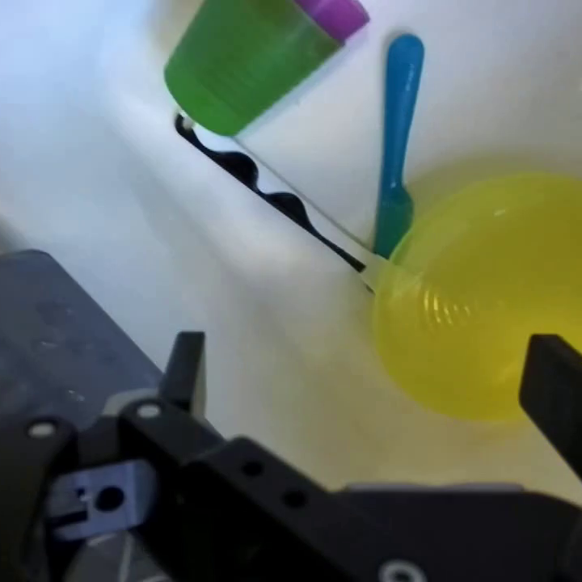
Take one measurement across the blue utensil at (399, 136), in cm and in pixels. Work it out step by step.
Physical size ≈ 14.1 cm
Edges: (391, 251), (407, 34)
Size in the image = √((407 − 391)² + (251 − 34)²) = 218 px
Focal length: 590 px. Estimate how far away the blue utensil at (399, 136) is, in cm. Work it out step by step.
Depth = focal length × physical size ÷ size in the image = 590 × 14.1 ÷ 218 = 38.2 cm
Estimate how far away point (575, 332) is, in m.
0.42
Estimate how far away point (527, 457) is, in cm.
43.3
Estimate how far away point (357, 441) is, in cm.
47.8
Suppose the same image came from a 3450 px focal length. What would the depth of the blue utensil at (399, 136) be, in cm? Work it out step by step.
Depth = focal length × physical size ÷ size in the image = 3450 × 14.1 ÷ 218 = 223.1 cm
